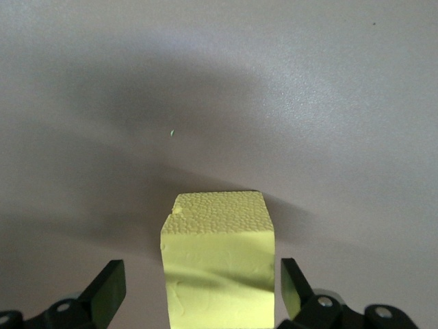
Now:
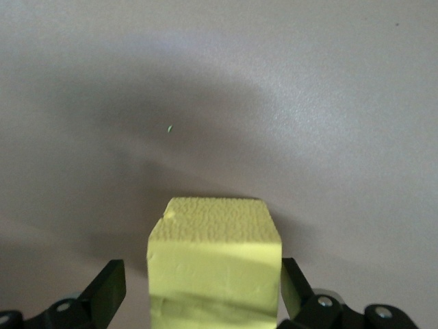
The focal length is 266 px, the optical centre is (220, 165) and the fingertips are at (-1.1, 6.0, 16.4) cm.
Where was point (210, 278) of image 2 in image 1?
[215, 263]
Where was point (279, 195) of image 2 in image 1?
[274, 186]
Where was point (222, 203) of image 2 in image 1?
[223, 197]
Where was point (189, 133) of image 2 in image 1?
[190, 132]
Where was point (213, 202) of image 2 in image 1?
[215, 196]
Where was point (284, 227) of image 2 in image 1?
[280, 214]
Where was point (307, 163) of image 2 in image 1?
[298, 155]
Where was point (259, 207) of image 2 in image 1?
[256, 198]
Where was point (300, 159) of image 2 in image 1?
[291, 152]
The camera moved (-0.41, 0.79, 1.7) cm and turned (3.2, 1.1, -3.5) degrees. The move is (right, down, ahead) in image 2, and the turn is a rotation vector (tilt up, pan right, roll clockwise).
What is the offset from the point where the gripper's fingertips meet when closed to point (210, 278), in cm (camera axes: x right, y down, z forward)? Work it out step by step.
Same point in image 1: (215, 263)
Lens distortion: small
Without the rotation = (215, 263) rotated by (-3.2, -1.1, 3.5) degrees = (203, 280)
Shift in x = 203 − 210 = -7 px, too small to triangulate
Estimated depth ≈ 11.4 cm
Right of the camera = (x − centre x) × depth ÷ focal length = (210 − 220) × 11.4 ÷ 266 = -0.4 cm
Down from the camera = (y − centre y) × depth ÷ focal length = (278 − 165) × 11.4 ÷ 266 = 4.8 cm
Offset = (right, down, depth) − fingertips = (-0.4, 4.8, 11.4) − (-1.1, 6.0, 16.4) = (0.7, -1.2, -5.0) cm
Is that point where the fingertips would close? maybe
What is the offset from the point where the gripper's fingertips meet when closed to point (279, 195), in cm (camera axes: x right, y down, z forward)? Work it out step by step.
Same point in image 1: (274, 186)
Lens distortion: small
Without the rotation = (274, 186) rotated by (-3.2, -1.1, 3.5) degrees = (267, 204)
Shift in x = 267 − 279 = -12 px
Pixels from centre = 267 − 220 = 47 px
Depth = (focal length × move right − pixels from centre × move ahead) ÷ shift = (266 × (-0.41) − 47 × 1.7) ÷ (-12) = (-109.06 − 79.9) ÷ (-12) = -188.96 ÷ (-12) = 15.7 cm
Right of the camera = (x − centre x) × depth ÷ focal length = (279 − 220) × 15.7 ÷ 266 = 3.5 cm
Down from the camera = (y − centre y) × depth ÷ focal length = (195 − 165) × 15.7 ÷ 266 = 1.8 cm
Offset = (right, down, depth) − fingertips = (3.5, 1.8, 15.7) − (-1.1, 6.0, 16.4) = (4.6, -4.2, -0.7) cm
Is that point where the fingertips would close? no
